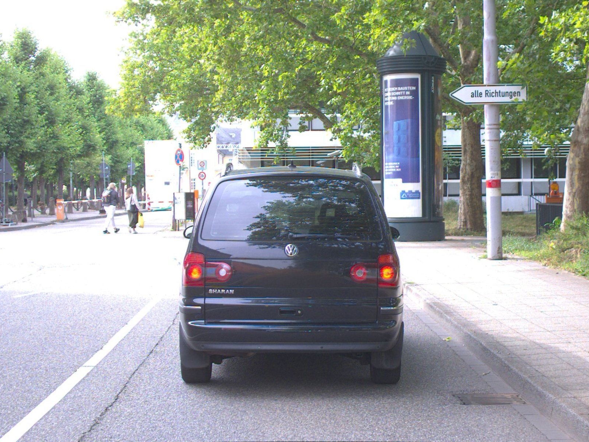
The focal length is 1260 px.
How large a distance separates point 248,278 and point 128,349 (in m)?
3.56

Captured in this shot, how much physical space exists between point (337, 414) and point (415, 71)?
21.7m

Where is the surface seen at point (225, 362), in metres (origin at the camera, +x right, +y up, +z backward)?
(-0.49, -1.00, -8.99)

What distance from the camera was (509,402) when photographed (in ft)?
31.3

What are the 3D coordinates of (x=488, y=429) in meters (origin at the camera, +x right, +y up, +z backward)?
(1.29, -1.38, -8.38)

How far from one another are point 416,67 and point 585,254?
9.87 meters

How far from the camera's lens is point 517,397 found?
31.8ft

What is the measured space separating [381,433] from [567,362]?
2707 millimetres

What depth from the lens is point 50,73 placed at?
69013mm

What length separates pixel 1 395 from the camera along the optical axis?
9.55 meters

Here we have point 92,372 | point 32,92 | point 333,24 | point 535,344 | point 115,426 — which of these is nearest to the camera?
point 115,426

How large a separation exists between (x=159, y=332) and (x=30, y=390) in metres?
3.84

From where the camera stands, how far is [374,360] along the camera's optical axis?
29.3 ft

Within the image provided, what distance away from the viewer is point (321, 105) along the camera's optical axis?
57.2 metres

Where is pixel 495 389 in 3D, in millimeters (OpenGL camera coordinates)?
(1588, -1324, -9947)

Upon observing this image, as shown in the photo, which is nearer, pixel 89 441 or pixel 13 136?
pixel 89 441

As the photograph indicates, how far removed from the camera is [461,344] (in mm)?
12762

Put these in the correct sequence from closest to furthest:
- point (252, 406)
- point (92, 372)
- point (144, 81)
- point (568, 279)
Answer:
point (252, 406) < point (92, 372) < point (568, 279) < point (144, 81)

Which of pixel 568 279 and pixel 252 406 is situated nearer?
pixel 252 406

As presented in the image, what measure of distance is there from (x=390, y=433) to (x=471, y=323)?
5.47 meters

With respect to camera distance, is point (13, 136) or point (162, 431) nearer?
point (162, 431)

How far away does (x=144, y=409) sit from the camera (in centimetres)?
898

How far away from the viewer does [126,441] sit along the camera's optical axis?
7.84 m
